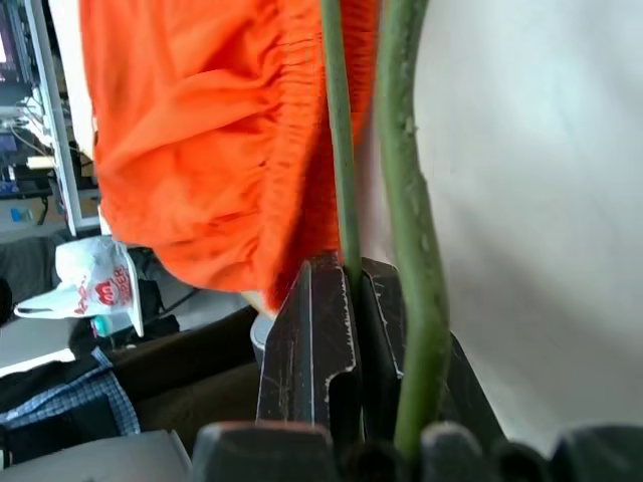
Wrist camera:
Between the surface at (230,432) and the surface at (461,352), how far is it?
[A] 3.6 centimetres
[B] 2.3 centimetres
[C] 5.7 centimetres
Answer: A
Under 2.9 centimetres from the camera, the surface at (378,418)?
[A] No
[B] Yes
Answer: A
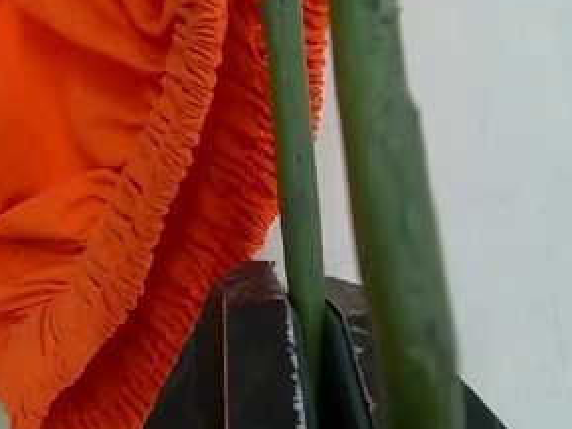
Between the elastic waistband at (155,188) and the surface at (276,24), how far is it?
[A] 7.1 centimetres
[B] 3.8 centimetres
[C] 13.3 centimetres
Answer: B
Under 5 centimetres from the camera, the elastic waistband at (155,188)?
[A] Yes
[B] No
Answer: B
